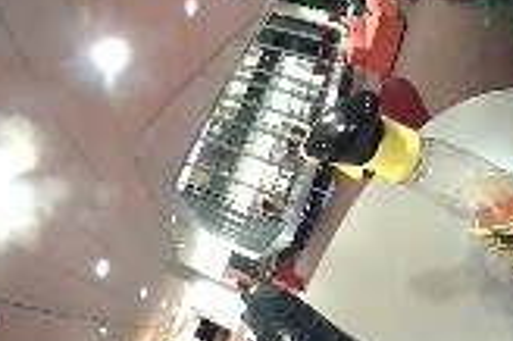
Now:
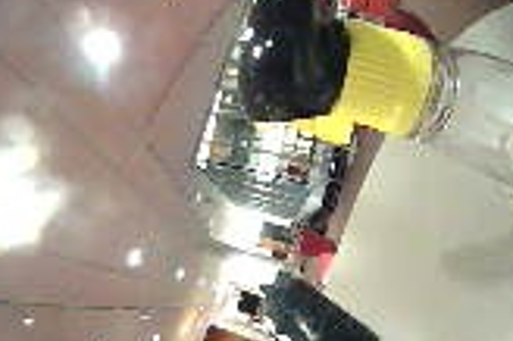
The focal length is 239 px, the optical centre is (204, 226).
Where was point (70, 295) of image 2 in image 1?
[32, 297]
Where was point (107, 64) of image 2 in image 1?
[113, 74]
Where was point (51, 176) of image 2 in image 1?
[38, 174]
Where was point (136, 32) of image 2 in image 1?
[146, 48]
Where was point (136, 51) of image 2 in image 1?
[142, 67]
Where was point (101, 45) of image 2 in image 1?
[112, 54]
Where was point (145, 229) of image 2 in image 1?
[117, 243]
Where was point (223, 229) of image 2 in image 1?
[192, 255]
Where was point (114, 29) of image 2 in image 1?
[126, 41]
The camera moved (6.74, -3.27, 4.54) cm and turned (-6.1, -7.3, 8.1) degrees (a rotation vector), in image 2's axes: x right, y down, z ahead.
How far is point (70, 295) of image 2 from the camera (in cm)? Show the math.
Match in image 1: (32, 297)
Lens distortion: too large to triangulate
Depth ≈ 263.7 cm
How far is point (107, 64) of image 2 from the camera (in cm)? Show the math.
Match in image 1: (113, 74)
Lens distortion: too large to triangulate
Depth ≈ 211.5 cm
